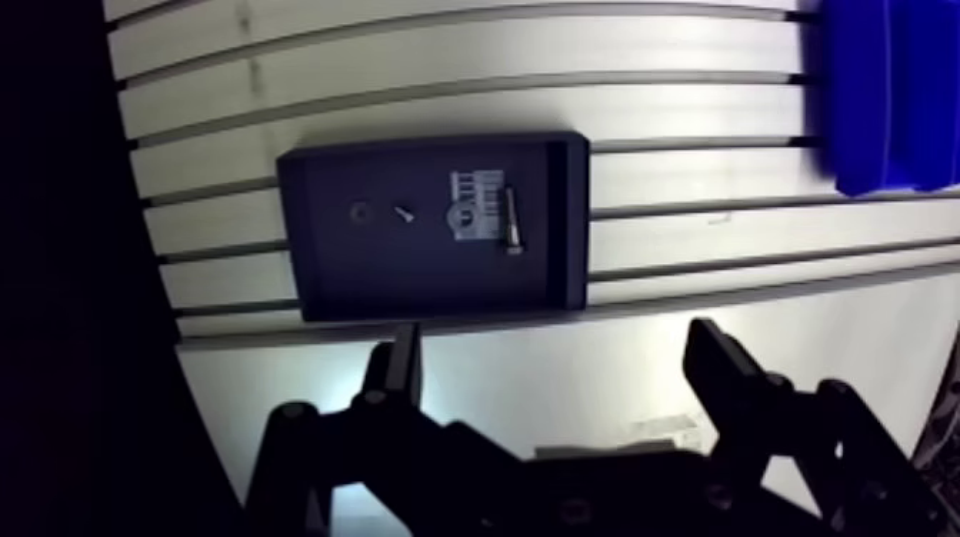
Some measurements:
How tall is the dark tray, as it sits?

2.5 cm

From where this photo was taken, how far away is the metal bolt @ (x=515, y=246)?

38.1 cm

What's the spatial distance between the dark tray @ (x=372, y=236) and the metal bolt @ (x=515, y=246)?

10.3 cm

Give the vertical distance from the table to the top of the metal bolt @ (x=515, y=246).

1.8 cm

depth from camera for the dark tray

39.5 cm

